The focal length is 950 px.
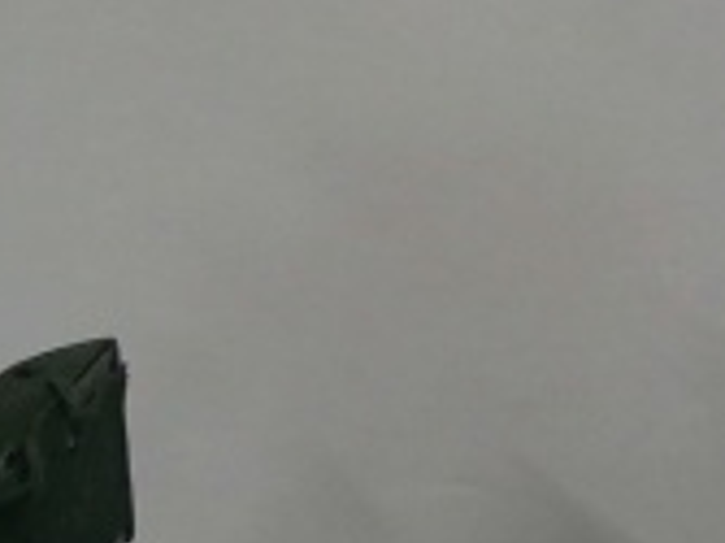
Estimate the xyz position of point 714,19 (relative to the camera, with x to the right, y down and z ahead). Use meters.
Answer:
(0.070, -0.050, 0.189)

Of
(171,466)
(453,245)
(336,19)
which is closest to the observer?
(171,466)

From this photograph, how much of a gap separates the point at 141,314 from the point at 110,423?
5.5cm

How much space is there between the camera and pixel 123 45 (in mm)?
174

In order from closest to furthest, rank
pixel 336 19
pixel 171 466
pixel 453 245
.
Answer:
1. pixel 171 466
2. pixel 453 245
3. pixel 336 19

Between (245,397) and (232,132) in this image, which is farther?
(232,132)

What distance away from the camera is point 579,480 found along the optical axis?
131 millimetres

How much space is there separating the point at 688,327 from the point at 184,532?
0.271ft

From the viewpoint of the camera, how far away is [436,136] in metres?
0.167

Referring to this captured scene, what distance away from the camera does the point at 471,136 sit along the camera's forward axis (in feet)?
0.548

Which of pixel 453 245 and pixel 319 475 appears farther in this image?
pixel 453 245

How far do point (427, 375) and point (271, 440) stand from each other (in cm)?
2.5

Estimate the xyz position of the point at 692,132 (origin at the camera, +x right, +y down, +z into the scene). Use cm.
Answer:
(6.0, -2.5, 17.1)

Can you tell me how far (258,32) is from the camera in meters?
0.178

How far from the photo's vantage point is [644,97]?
0.576ft

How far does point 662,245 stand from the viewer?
15.6 centimetres

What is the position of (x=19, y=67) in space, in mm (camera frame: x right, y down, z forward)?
(-60, -35, 170)

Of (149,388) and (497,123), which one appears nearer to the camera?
(149,388)

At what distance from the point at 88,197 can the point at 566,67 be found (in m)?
0.090

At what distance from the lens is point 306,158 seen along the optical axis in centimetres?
16.2

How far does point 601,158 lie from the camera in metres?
0.166

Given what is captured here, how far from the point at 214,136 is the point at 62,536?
9.7 centimetres

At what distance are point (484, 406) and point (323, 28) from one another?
0.269ft
